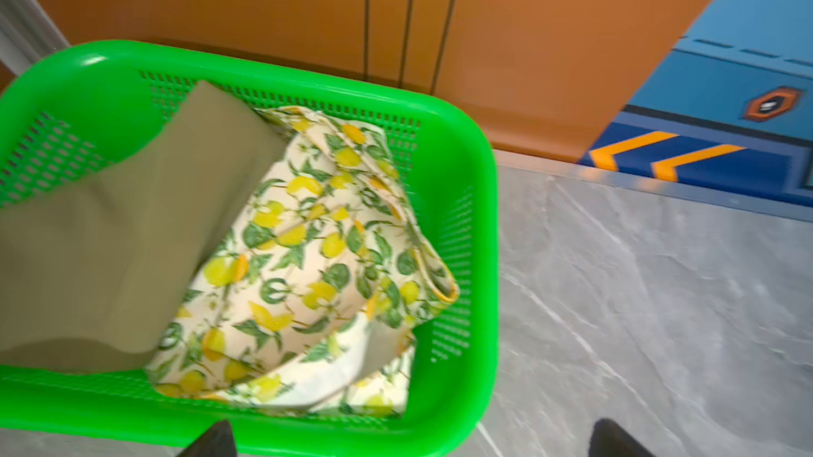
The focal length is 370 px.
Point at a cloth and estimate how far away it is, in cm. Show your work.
Pixel: (86, 258)
Edge pixels: (35, 193), (184, 290)
Apparent size = sqrt((184 - 35)^2 + (290 - 193)^2) = 178 px
True size ≈ 13.6 cm
Distance = focal length * true size / apparent size = 370 * 13.6 / 178 = 28.3 cm
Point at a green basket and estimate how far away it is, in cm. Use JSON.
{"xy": [89, 105], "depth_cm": 31.0}
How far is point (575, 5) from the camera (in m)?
0.306
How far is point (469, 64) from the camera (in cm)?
36.6
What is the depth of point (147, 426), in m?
0.200
